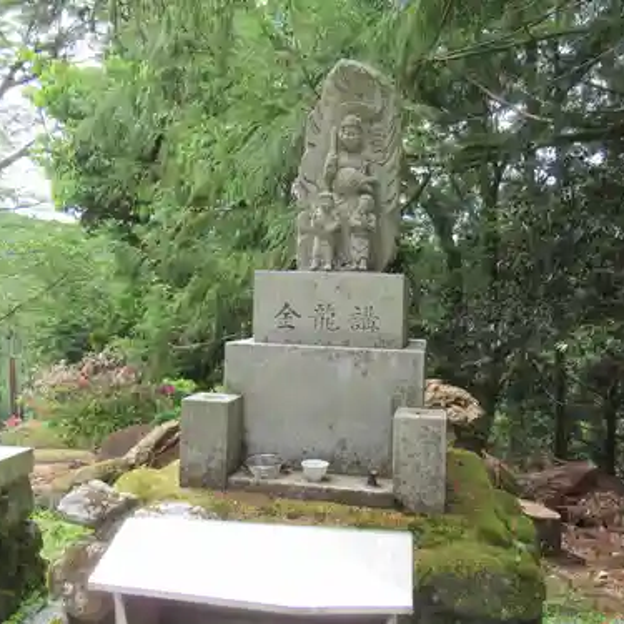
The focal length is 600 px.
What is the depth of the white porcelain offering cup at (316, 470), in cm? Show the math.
Edge pixels: (300, 464), (329, 464)
Physical size: about 16.7 cm
Size in pixels = 329 - 300 = 29 px
Depth = focal length * physical size / size in pixels = 600 * 16.7 / 29 = 345.5 cm
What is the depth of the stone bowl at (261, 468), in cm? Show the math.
Edge pixels: (245, 464), (282, 464)
Physical size: about 21.2 cm
Size in pixels = 282 - 245 = 37 px
Depth = focal length * physical size / size in pixels = 600 * 21.2 / 37 = 343.8 cm
